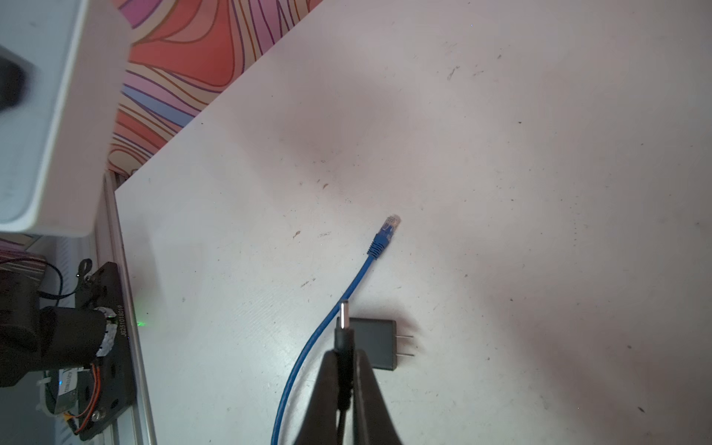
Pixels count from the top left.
estimated depth of the spot at pixel <552, 97> = 25 centimetres
the spot at pixel <490, 135> distance from lens = 26 centimetres
depth reading for the spot at pixel <525, 414> = 18 centimetres
the spot at pixel <87, 112> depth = 10 centimetres
camera range to the spot at pixel <81, 365> = 30 centimetres
